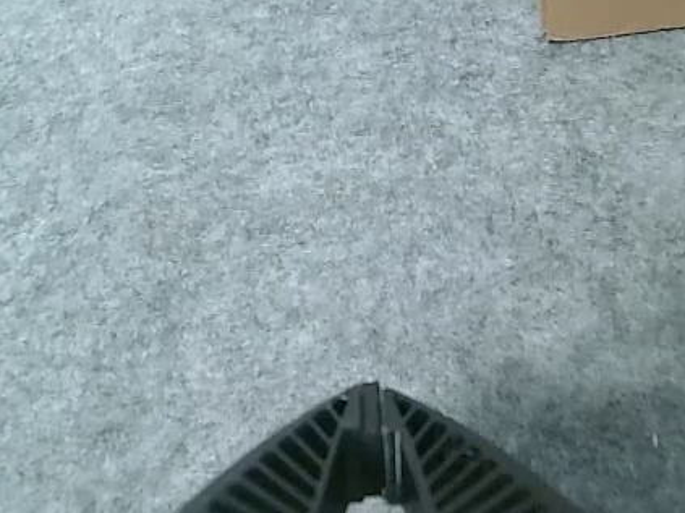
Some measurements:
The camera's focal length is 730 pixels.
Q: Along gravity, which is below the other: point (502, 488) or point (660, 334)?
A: The one that's lower is point (660, 334).
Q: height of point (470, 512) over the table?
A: Measured up from the table, point (470, 512) is at 8.3 centimetres.
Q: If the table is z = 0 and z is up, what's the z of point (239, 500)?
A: Point (239, 500) is 8.3 centimetres above the table.
